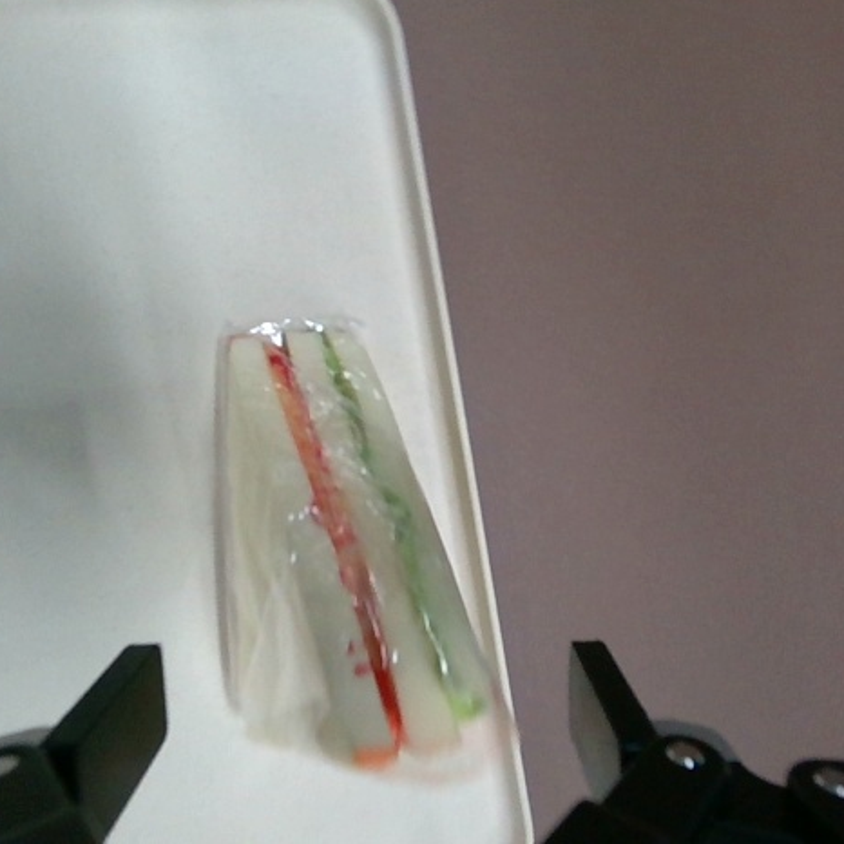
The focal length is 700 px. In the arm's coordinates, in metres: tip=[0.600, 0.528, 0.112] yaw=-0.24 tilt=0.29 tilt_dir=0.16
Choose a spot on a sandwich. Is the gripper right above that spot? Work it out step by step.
Sandwich: at (346, 553)
Where the gripper would land: (331, 575)
Offset right in the image ≈ 0.005 m
Offset up in the image ≈ 0.006 m
Image right, in the arm's axes = (cos(yaw), sin(yaw)) = (cos(-0.24), sin(-0.24)) = (0.971, -0.238)
Image up, in the arm's axes = (-sin(yaw), cos(yaw)) = (0.238, 0.971)
Move = offset right × image right + offset up × image up = 0.005 × (0.971, -0.238) + 0.006 × (0.238, 0.971) = (0.006, 0.005) m
Target = tip + move = (0.600, 0.528) + (0.006, 0.005) = (0.606, 0.533) m
Length of the move = √(0.006² + 0.005²) = 0.008 m
Lined up (within 0.02 m)? 0.008 < 0.02, so yes
